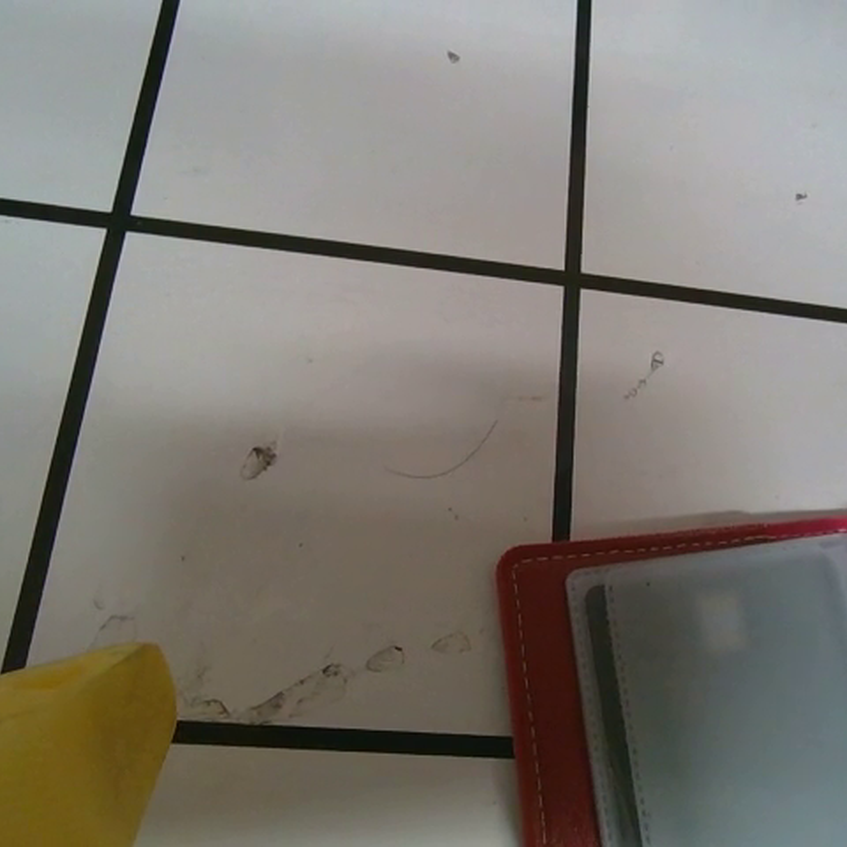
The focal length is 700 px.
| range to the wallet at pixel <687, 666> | 5 inches |
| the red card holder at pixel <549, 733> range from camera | 5 inches |
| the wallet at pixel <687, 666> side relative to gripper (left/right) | Right |
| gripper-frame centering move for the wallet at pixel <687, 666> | 1 inch right; 1 inch down |
